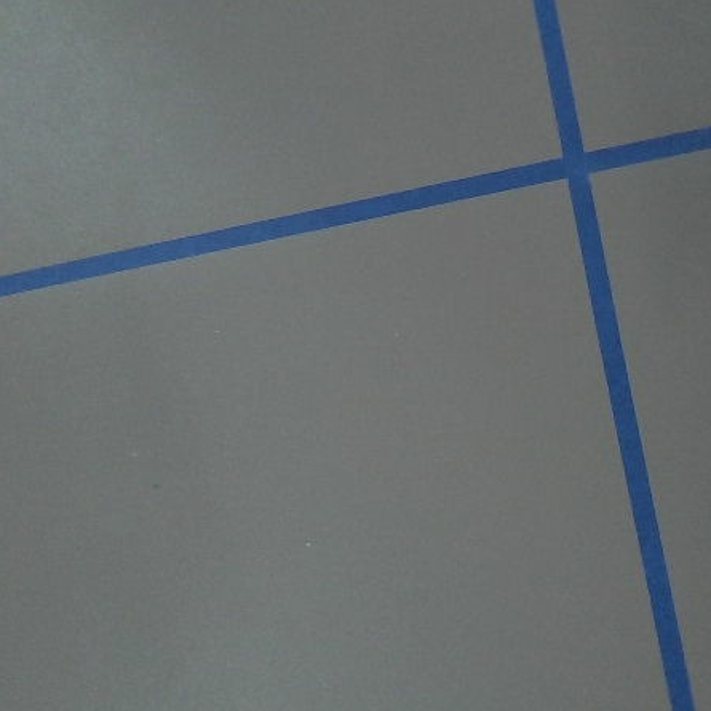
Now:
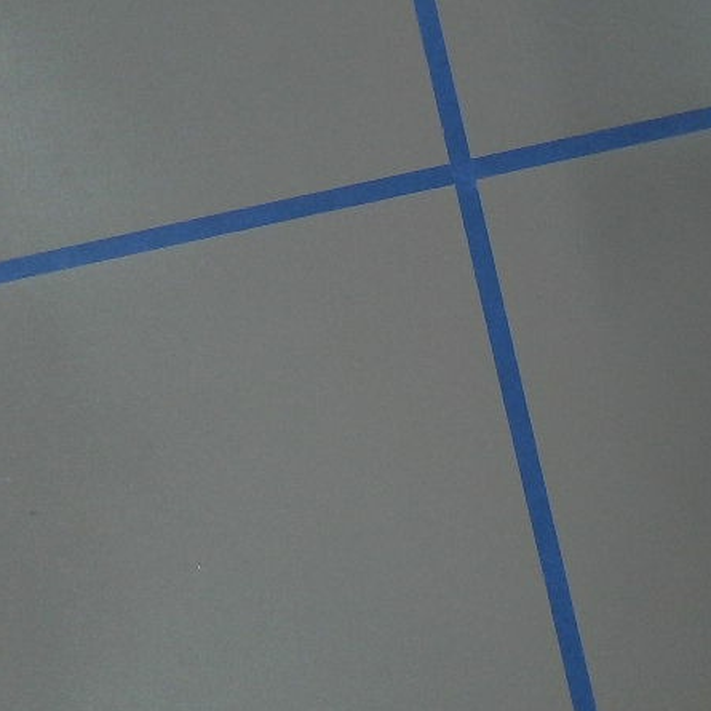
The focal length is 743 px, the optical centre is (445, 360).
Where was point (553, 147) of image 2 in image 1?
[668, 142]
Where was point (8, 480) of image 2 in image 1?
[135, 453]
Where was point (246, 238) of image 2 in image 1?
[363, 229]
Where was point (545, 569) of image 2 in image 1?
[649, 563]
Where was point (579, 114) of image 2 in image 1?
[695, 109]
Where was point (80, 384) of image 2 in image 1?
[204, 364]
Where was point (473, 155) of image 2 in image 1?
[587, 149]
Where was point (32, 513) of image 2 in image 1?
[156, 485]
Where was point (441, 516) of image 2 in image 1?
[546, 505]
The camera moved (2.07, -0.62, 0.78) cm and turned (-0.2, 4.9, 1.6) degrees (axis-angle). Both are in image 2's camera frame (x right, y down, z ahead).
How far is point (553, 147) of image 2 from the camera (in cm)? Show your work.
Match in image 1: (668, 142)
Lens distortion: small
Without the rotation = (668, 142) rotated by (0.2, -4.9, -1.6) degrees = (594, 139)
Disparity in x = 594 - 553 = 41 px
Pixels from centre = 594 - 445 = 149 px
Depth = (focal length * move right - pixels from centre * move ahead) / disparity = (743 * 2.07 - 149 * 0.78) / 41 = (1538.01 - 116.22) / 41 = 1421.79 / 41 = 34.7 cm
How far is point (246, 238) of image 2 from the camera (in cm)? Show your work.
Match in image 1: (363, 229)
Lens distortion: small
Without the rotation = (363, 229) rotated by (0.2, -4.9, -1.6) degrees = (294, 228)
Disparity in x = 294 - 246 = 48 px
Pixels from centre = 294 - 445 = -151 px
Depth = (focal length * move right - pixels from centre * move ahead) / disparity = (743 * 2.07 - (-151) * 0.78) / 48 = (1538.01 - (-117.78)) / 48 = 1655.79 / 48 = 34.5 cm
